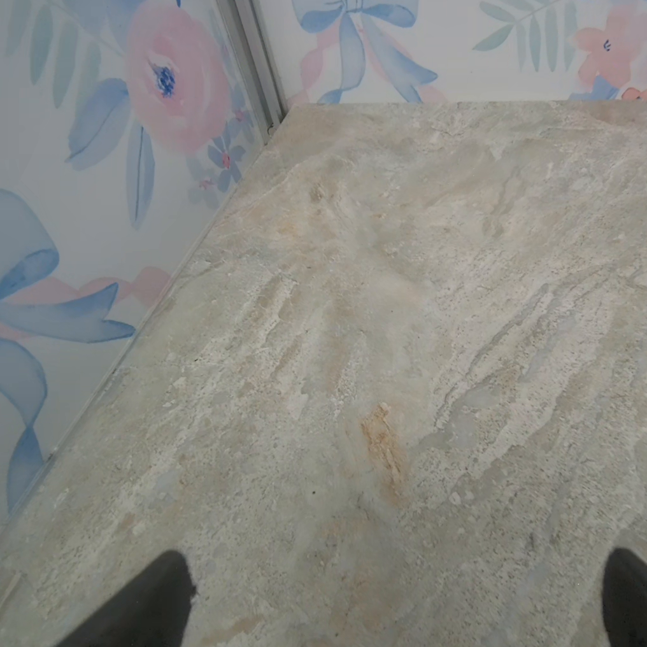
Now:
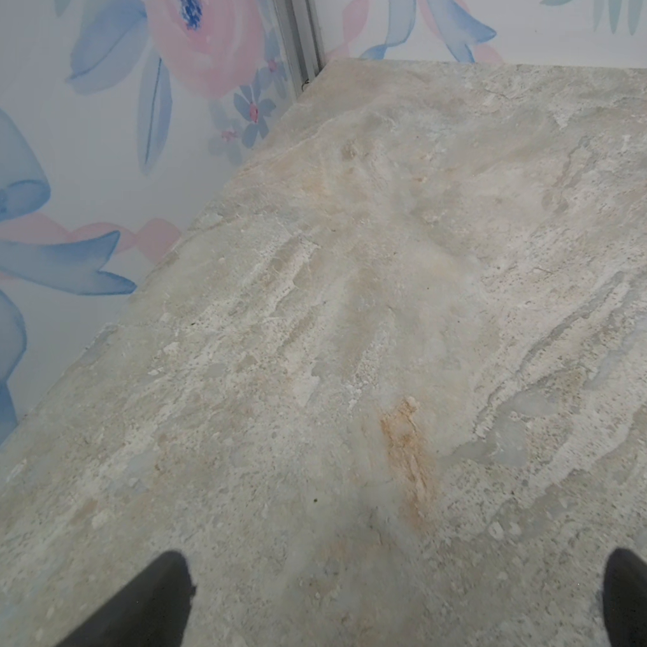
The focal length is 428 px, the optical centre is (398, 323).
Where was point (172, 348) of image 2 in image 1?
[180, 383]
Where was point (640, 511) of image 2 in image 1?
[561, 471]
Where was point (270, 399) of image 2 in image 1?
[269, 417]
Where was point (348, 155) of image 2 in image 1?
[315, 197]
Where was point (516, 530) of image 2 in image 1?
[470, 496]
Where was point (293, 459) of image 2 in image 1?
[293, 462]
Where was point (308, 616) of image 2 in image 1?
[316, 579]
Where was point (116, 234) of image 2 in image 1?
[115, 285]
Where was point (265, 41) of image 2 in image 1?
[231, 95]
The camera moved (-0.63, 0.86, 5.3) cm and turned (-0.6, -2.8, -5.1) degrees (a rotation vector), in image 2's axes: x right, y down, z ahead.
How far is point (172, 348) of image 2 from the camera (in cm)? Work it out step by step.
In image 1: (180, 383)
Lens distortion: small
Without the rotation = (180, 383) rotated by (0.6, 2.8, 5.1) degrees = (202, 359)
Disparity in x = 202 - 172 = 30 px
Pixels from centre = 202 - 398 = -196 px
Depth = (focal length * move right - pixels from centre * move ahead) / disparity = (428 * (-0.63) - (-196) * 5.3) / 30 = (-269.64 - (-1038.8)) / 30 = 769.16 / 30 = 25.6 cm
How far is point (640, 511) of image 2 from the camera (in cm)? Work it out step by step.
In image 1: (561, 471)
Lens distortion: small, but non-square pixels can throw off triangulation
Depth by eye: about 17.5 cm
